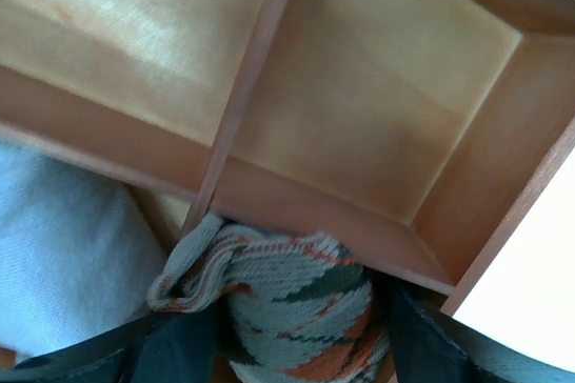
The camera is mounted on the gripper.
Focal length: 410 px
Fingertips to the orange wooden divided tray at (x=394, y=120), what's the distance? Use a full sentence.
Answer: From the fingertips, the distance to the orange wooden divided tray comes to 7.0 cm.
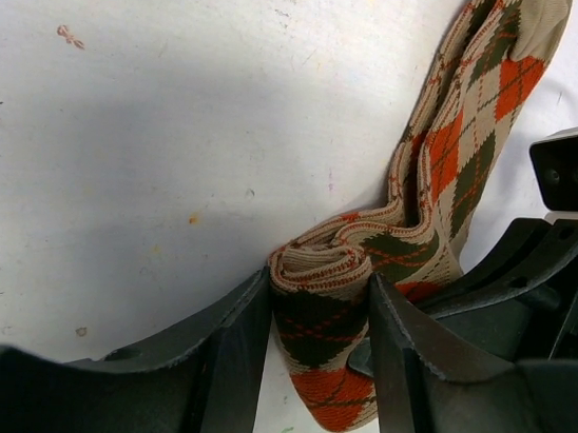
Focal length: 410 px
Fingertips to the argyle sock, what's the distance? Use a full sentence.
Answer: From the fingertips, the distance to the argyle sock comes to 14.5 cm.
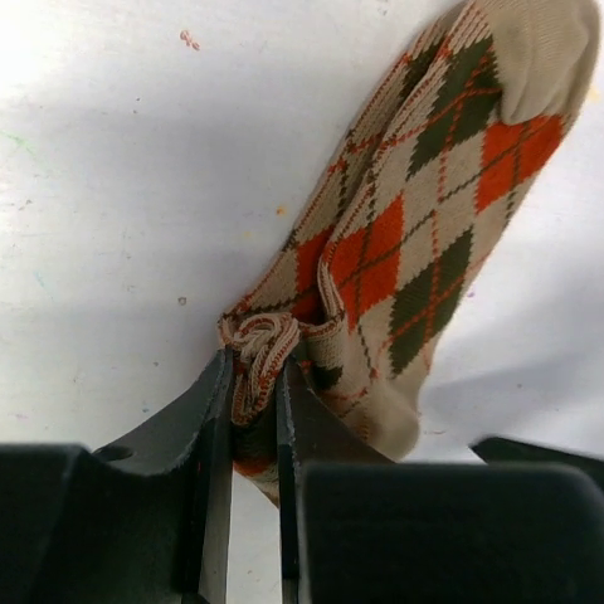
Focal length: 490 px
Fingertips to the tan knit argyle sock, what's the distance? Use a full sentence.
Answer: From the fingertips, the distance to the tan knit argyle sock comes to 8.8 cm.
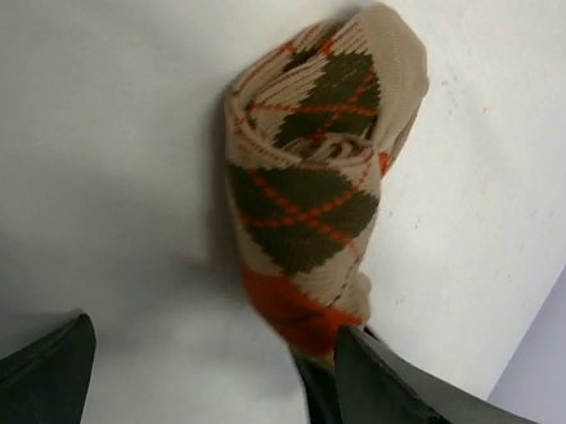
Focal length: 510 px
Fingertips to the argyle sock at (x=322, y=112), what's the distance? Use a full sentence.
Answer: From the fingertips, the distance to the argyle sock comes to 7.5 cm.
